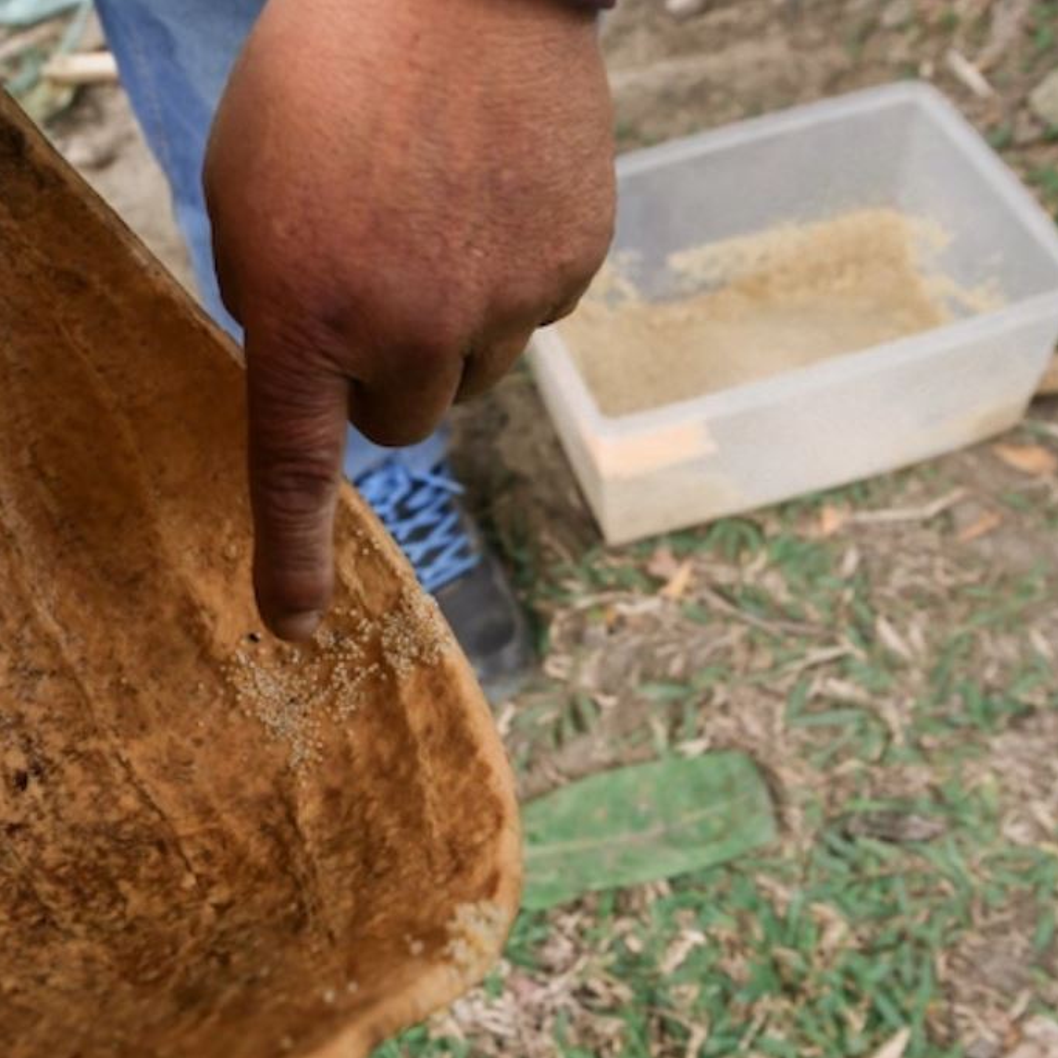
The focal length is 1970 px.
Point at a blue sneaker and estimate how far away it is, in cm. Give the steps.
Position in the image: (453, 566)
Endpoints: (388, 457), (521, 683)
Apparent span = √((521 - 388)² + (683 - 457)²) = 262 px
Real span ≈ 15.4 cm
Depth = focal length · real span / apparent span = 1970 · 15.4 / 262 = 115.8 cm
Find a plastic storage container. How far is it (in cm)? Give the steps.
Position in the image: (837, 389)
Endpoints: (575, 470), (1021, 185)
Apparent span = √((1021 - 575)² + (470 - 185)²) = 529 px
Real span ≈ 32.4 cm
Depth = focal length · real span / apparent span = 1970 · 32.4 / 529 = 120.7 cm
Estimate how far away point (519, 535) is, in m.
1.234
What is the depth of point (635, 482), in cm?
116.8
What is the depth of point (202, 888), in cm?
70.8
